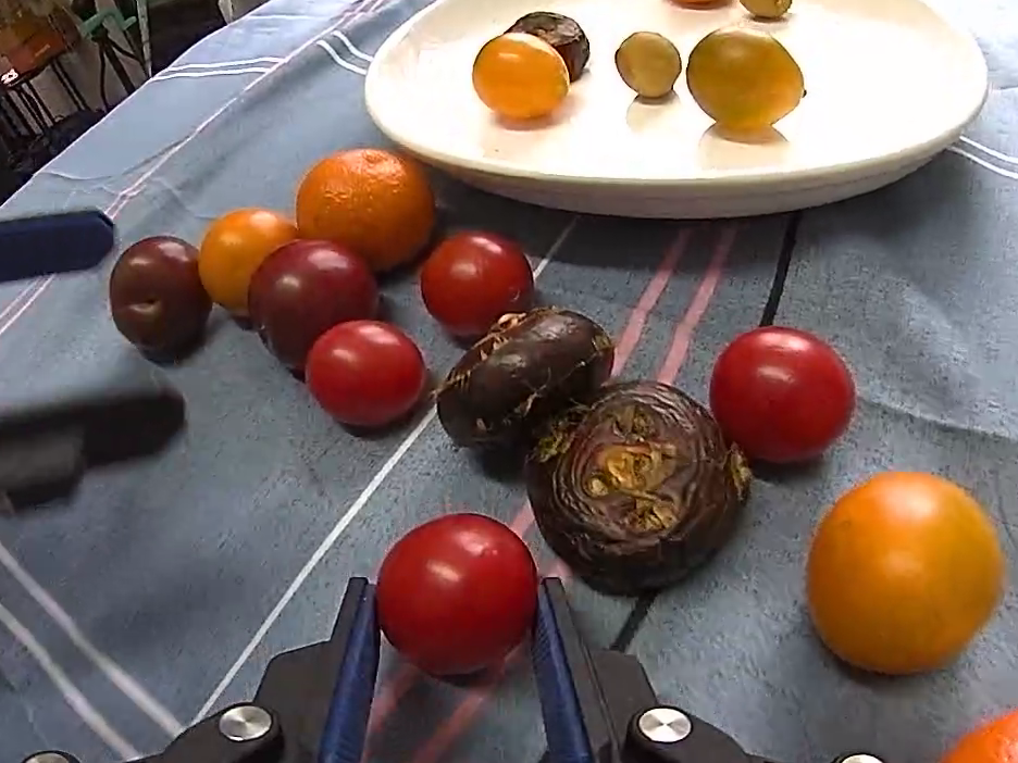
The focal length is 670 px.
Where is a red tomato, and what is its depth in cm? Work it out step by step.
Position in the image: (458, 591)
Endpoints: (399, 653), (517, 534)
Apparent span = √((517 − 399)² + (653 − 534)²) = 168 px
True span ≈ 2.9 cm
Distance = focal length × true span ÷ apparent span = 670 × 2.9 ÷ 168 = 11.6 cm
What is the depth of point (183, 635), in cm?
15.3
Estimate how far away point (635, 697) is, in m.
0.086
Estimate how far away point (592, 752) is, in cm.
7.4
